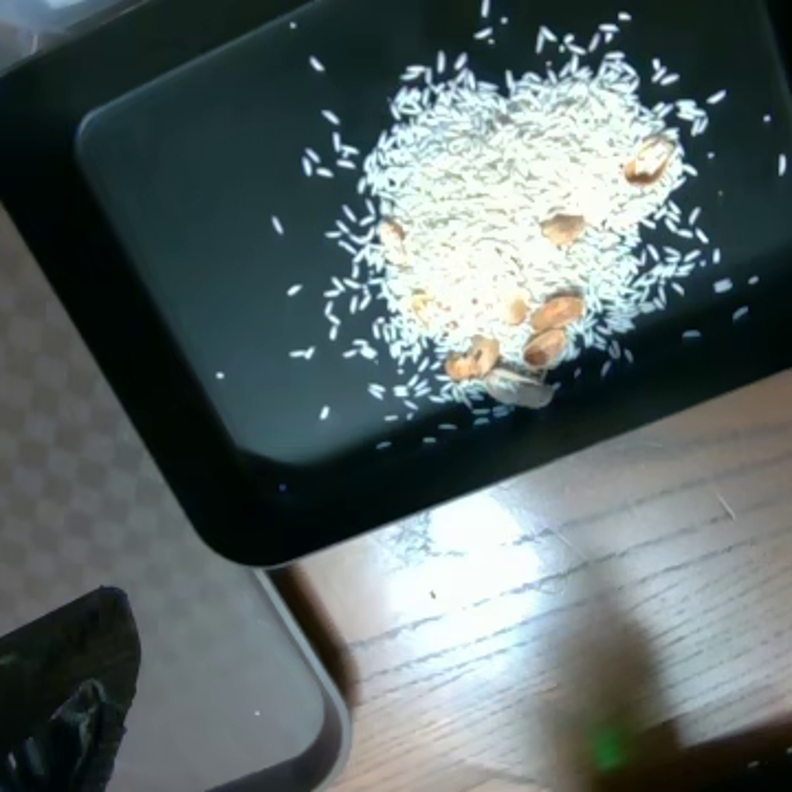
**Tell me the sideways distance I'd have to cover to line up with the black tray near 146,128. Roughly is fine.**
Left: 12 centimetres

